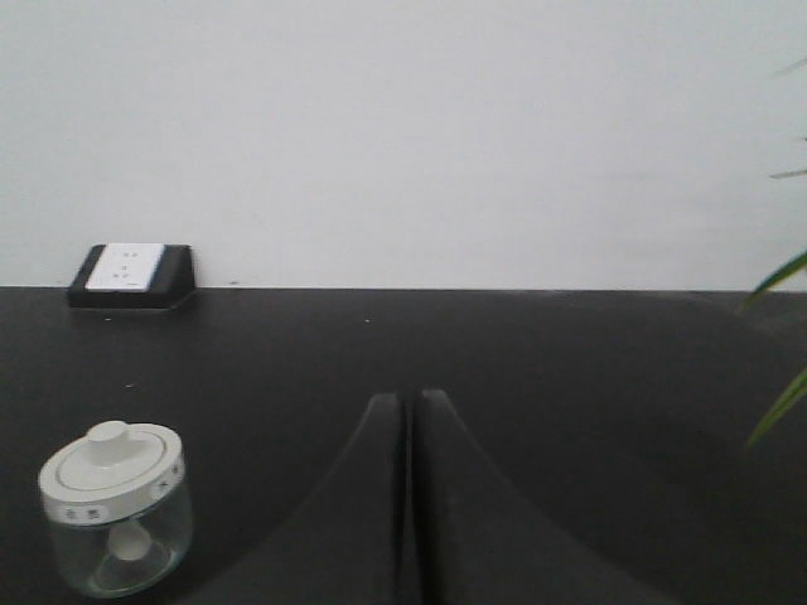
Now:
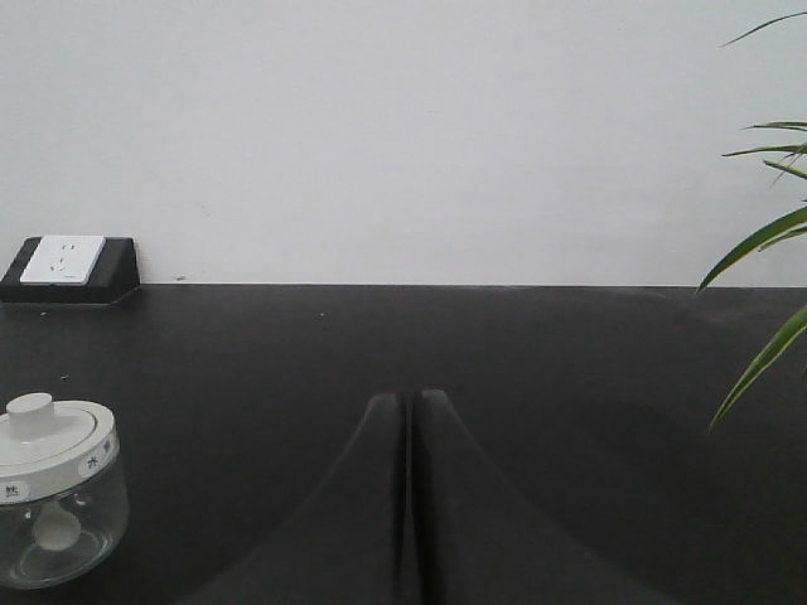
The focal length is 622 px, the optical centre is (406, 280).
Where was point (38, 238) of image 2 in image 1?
[102, 246]
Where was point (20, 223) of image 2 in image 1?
[85, 231]
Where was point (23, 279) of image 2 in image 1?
[89, 286]
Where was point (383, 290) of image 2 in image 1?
[428, 295]
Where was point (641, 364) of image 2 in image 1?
[685, 378]
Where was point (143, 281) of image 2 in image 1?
[198, 286]
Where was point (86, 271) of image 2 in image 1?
[147, 278]
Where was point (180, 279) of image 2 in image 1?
[234, 283]
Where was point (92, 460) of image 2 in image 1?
[163, 484]
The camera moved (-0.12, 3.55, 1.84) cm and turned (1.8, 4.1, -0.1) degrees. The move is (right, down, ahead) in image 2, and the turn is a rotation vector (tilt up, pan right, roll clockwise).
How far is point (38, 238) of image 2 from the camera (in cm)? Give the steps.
Same point in image 1: (102, 246)
Lens distortion: small
With the camera's turn undone = (102, 246) rotated by (-1.8, -4.1, 0.1) degrees = (45, 264)
Disparity in y = 264 - 238 = 26 px
Pixels from centre = 264 - 280 = -16 px
Depth = (focal length * move down - pixels from centre * move ahead) / disparity = (622 * 3.55 - (-16) * 1.84) / 26 = (2208.1 - (-29.44)) / 26 = 2237.54 / 26 = 86.1 cm
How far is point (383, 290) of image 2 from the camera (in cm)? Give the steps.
Same point in image 1: (428, 295)
Lens distortion: small
With the camera's turn undone = (428, 295) rotated by (-1.8, -4.1, 0.1) degrees = (383, 315)
Disparity in y = 315 - 290 = 25 px
Pixels from centre = 315 - 280 = 35 px
Depth = (focal length * move down - pixels from centre * move ahead) / disparity = (622 * 3.55 - 35 * 1.84) / 25 = (2208.1 - 64.4) / 25 = 2143.7 / 25 = 85.7 cm
